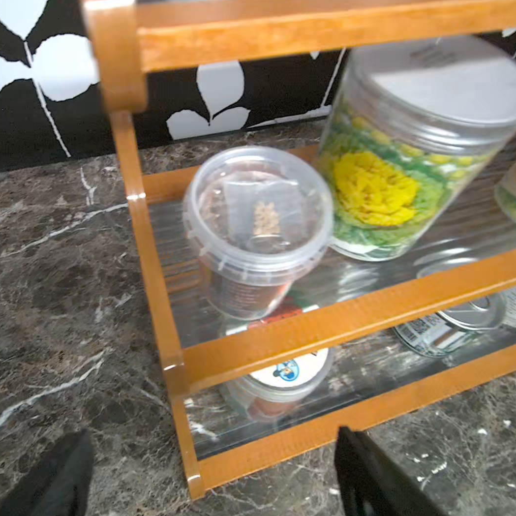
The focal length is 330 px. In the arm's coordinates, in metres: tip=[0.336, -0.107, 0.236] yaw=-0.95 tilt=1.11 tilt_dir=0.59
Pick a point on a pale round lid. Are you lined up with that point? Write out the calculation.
Pale round lid: pixel (456, 77)
Spot straight below the gripper: (202, 490)
Gap right in the image: about 0.109 m
Gap up in the image: about 0.135 m
Image right, in the arm's axes = (cos(yaw), sin(yaw)) = (cos(-0.95), sin(-0.95)) = (0.582, -0.813)
Image up, in the arm's axes = (-sin(yaw), cos(yaw)) = (0.813, 0.582)
Move = gap right * image right + gap up * image up = 0.109 * (0.582, -0.813) + 0.135 * (0.813, 0.582) = (0.173, -0.010) m
Target = tip + move = (0.336, -0.107) + (0.173, -0.010) = (0.509, -0.117) m
Length of the move = sqrt(0.173^2 + (-0.010)^2) = 0.173 m
Lined up (within 0.02 m)? 0.173 >= 0.02, so no
